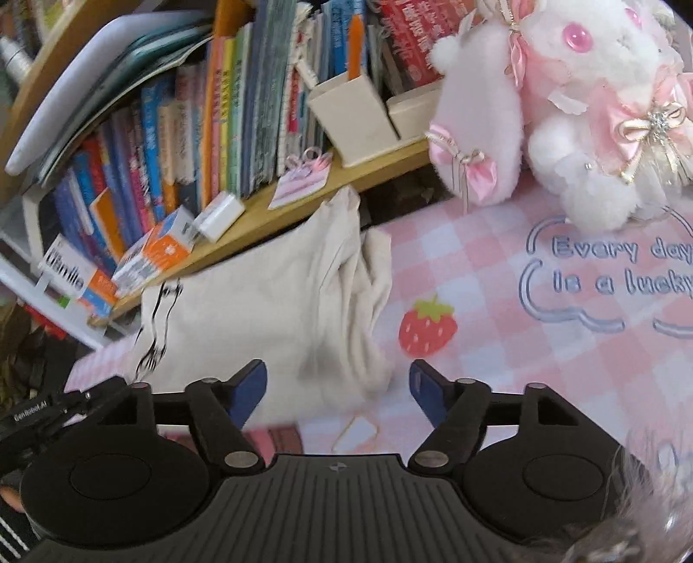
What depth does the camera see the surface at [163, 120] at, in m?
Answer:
0.276
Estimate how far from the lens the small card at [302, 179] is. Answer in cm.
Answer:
30.7
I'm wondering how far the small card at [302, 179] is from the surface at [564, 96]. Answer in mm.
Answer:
245
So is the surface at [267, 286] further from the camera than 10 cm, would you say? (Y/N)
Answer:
Y.
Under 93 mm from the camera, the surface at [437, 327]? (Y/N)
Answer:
N.
